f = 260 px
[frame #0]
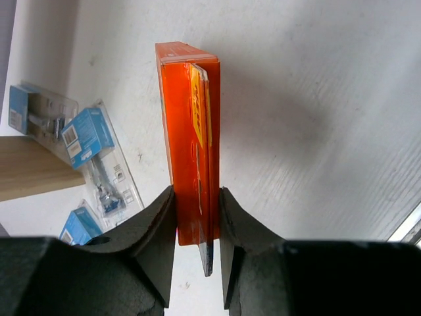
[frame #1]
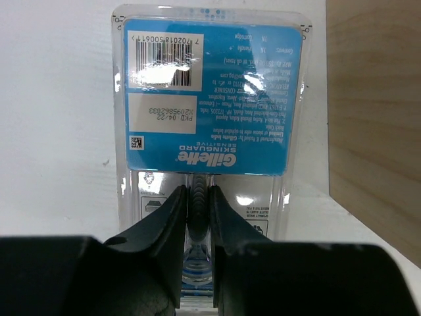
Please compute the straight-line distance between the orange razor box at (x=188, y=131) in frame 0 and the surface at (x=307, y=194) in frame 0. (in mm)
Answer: 180 mm
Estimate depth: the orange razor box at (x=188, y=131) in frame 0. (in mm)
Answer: 116 mm
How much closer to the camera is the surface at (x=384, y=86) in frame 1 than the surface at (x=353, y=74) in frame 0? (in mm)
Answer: 119 mm
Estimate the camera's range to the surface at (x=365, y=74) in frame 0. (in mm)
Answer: 218 mm
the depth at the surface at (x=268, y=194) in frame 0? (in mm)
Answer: 275 mm
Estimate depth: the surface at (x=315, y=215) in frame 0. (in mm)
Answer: 252 mm
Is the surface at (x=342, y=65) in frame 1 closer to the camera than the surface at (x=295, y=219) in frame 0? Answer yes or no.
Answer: yes
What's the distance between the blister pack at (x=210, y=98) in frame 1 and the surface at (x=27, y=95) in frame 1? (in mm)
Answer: 103 mm
